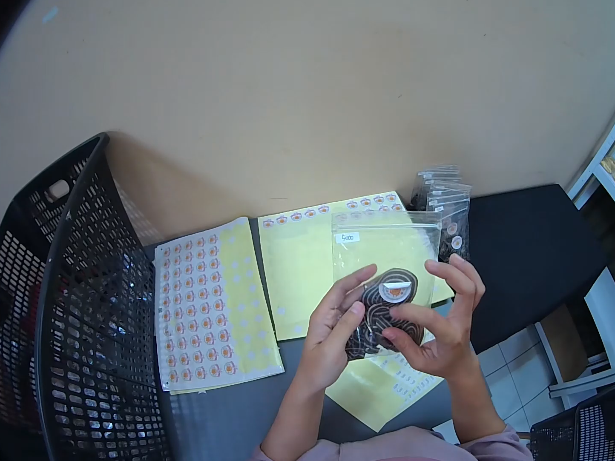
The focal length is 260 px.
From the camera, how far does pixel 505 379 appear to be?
96.1 centimetres

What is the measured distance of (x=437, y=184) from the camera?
0.527 metres

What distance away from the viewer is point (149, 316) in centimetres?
45.2

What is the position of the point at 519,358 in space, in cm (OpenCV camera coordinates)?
(117.5, 75.3, 99.8)

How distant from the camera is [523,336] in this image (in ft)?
3.392

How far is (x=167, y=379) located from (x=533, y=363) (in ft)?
5.685

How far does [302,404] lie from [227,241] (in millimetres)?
389

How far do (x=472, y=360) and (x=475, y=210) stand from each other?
0.611m

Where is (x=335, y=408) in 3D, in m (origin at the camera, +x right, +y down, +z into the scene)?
(0.031, 0.281, 0.343)

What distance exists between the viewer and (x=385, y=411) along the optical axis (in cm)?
33.0

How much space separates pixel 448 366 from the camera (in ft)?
0.651

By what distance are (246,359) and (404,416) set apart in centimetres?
27.7

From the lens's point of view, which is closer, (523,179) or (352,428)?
(352,428)

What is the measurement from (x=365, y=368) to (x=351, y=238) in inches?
10.83

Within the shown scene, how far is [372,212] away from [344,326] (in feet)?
1.282

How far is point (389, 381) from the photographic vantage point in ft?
1.188

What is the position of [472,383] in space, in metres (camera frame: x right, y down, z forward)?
(0.173, 0.172, 0.210)

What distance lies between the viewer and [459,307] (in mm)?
188

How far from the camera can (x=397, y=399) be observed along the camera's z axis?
0.341 meters
